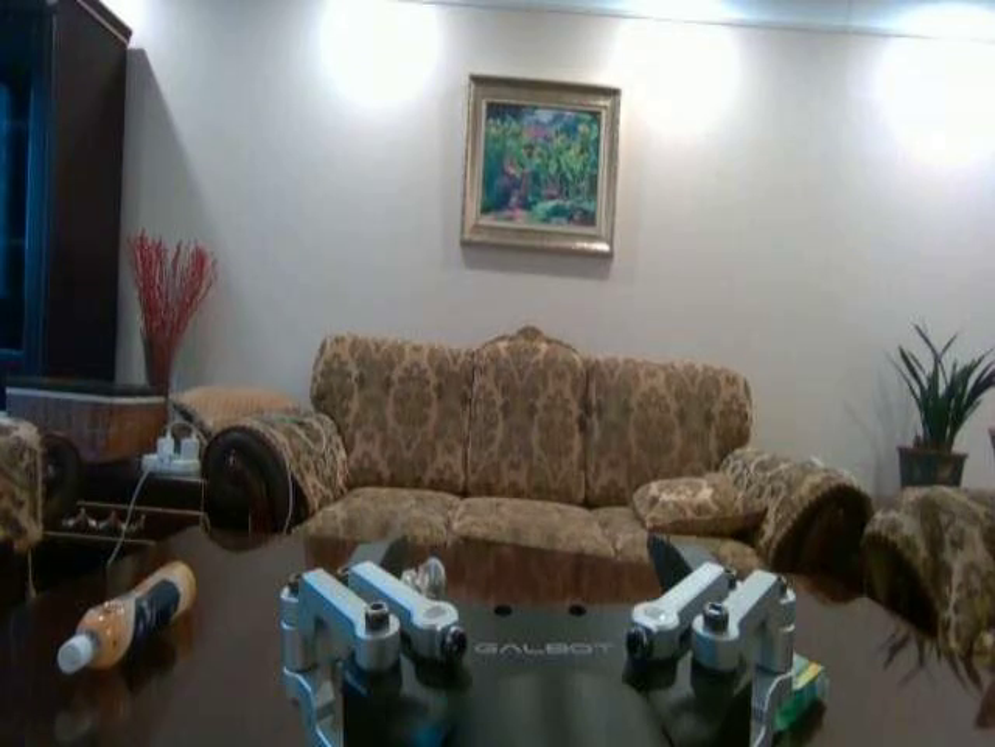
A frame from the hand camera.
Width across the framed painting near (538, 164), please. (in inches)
Around 30.9 inches, I'd say.
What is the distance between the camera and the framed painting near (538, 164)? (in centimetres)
263.5 centimetres or so.
